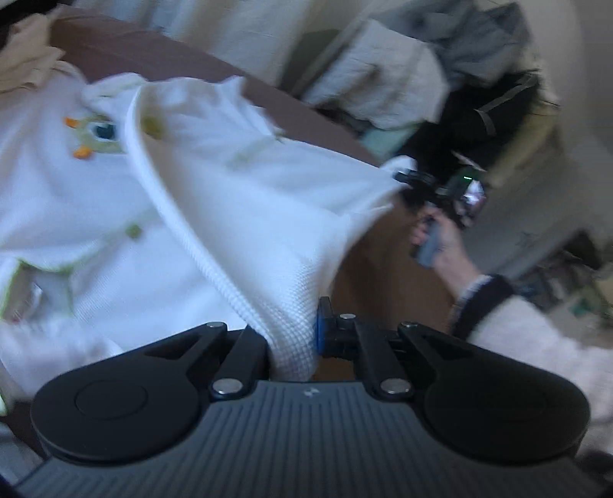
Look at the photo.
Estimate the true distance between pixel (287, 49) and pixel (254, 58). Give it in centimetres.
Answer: Around 11.8 cm
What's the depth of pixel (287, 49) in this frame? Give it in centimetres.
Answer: Around 81.9 cm
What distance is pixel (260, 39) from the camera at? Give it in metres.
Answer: Around 0.762 m
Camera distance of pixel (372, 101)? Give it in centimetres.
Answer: Around 111.3 cm
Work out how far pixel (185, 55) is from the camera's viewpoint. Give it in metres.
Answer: Around 0.520 m
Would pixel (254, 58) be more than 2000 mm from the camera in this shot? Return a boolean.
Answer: False
